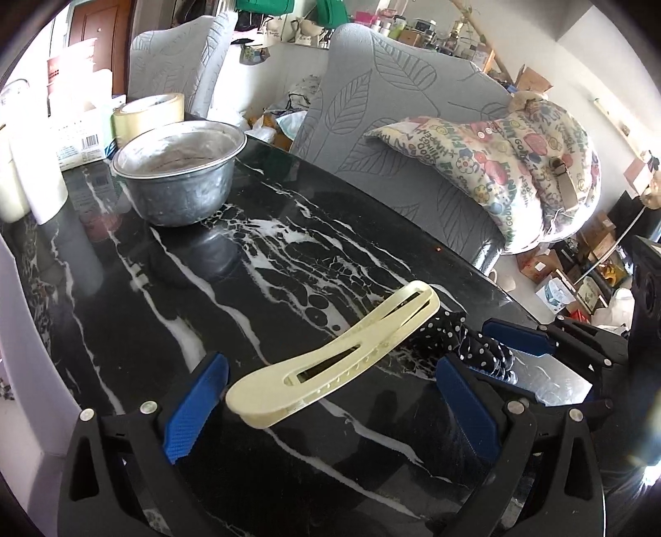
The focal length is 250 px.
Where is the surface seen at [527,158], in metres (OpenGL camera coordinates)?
(0.256, 0.157, -0.224)

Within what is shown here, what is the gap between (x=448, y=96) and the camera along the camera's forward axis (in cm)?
28.9

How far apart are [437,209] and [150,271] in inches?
14.19

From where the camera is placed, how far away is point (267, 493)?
8.0cm

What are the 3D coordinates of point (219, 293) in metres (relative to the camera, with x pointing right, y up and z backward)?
(-0.063, -0.008, -0.136)

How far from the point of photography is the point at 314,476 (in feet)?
0.297

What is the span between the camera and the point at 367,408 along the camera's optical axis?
0.117 metres

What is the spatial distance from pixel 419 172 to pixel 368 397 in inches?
13.10

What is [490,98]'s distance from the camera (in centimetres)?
26.3

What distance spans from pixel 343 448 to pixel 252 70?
85.66 inches

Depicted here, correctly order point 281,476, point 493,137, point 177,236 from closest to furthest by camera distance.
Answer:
1. point 281,476
2. point 177,236
3. point 493,137

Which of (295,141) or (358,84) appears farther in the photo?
(295,141)

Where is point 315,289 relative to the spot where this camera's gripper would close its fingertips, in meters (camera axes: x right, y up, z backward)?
(-0.009, 0.029, -0.023)

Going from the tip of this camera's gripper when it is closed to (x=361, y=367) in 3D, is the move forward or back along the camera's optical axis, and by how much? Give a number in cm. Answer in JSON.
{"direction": "back", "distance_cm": 2.0}

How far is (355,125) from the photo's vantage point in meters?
0.353

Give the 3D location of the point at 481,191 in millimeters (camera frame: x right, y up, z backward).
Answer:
(177, 103, -245)

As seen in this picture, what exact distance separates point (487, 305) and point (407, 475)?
15.2cm

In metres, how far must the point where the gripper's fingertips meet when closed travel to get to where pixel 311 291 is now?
0.037

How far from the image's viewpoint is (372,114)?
0.337m

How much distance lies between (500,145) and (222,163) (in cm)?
31.8

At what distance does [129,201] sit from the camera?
6.29 inches

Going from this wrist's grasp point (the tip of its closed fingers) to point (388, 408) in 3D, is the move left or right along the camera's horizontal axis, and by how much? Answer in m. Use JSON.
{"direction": "right", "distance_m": 0.032}

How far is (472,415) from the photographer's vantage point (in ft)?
0.233

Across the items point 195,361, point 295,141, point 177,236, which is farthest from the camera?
point 295,141

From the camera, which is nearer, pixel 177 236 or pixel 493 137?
pixel 177 236
